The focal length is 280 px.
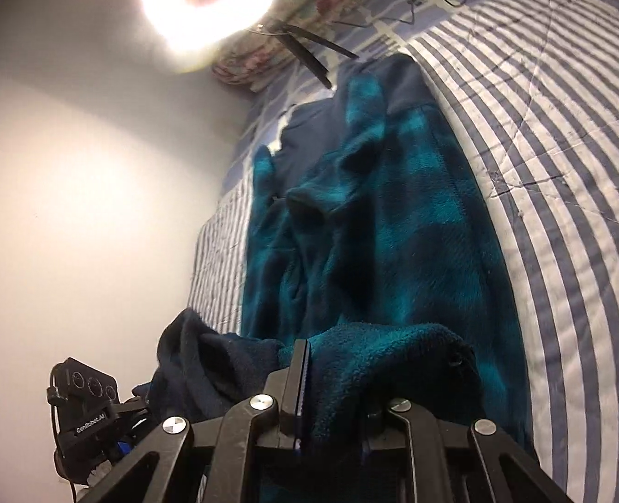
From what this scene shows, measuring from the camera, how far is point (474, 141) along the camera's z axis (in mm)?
203

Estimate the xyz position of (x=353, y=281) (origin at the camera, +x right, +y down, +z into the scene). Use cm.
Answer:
(3.3, 2.3, 21.1)

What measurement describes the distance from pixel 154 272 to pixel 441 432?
67.4 cm

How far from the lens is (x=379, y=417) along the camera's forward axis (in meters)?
0.069

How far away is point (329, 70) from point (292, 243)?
0.495 meters

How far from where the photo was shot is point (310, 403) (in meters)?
0.082

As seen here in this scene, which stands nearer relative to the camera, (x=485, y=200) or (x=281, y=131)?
(x=485, y=200)

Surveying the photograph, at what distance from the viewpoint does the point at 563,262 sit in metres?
0.120

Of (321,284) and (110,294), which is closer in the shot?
(321,284)

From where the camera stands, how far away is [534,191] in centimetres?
15.0

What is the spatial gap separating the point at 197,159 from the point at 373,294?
786 mm

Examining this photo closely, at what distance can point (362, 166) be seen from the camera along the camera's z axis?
0.765 feet

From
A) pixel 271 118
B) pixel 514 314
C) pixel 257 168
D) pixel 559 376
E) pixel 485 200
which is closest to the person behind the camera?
pixel 559 376

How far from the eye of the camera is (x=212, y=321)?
46.7 cm

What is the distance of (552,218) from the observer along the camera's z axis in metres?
0.134

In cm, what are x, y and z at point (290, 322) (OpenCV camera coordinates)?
(-1.8, 6.6, 26.0)

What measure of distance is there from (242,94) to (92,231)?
84.5cm
